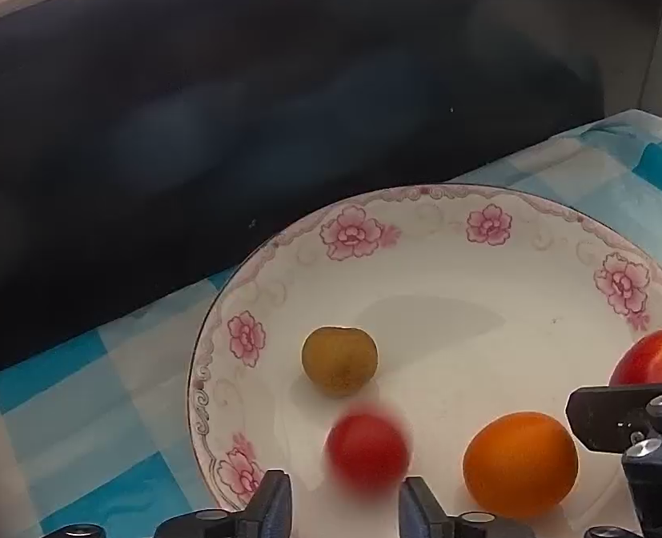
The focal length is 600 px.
1. From where this photo was taken, how far away is the blurred cherry tomato at pixel 367,454?
17.0cm
2. Please determine whether the surface at 98,236 is closer to the camera than the surface at 258,476. (Y/N)
N
3. How far from the camera would you say the surface at 519,455 is?
15.7cm
4. What is the depth value of the surface at 649,347?
14.8cm
5. Q: distance between the blurred cherry tomato at pixel 367,454 and the surface at 519,455?
4.4cm
6. What's the distance to the surface at 409,165 from the camera position?
28.1cm
7. Find the depth of the surface at 383,83.
24.8cm
8. So how far is the surface at 258,476 from the surface at 98,236?
11.8cm
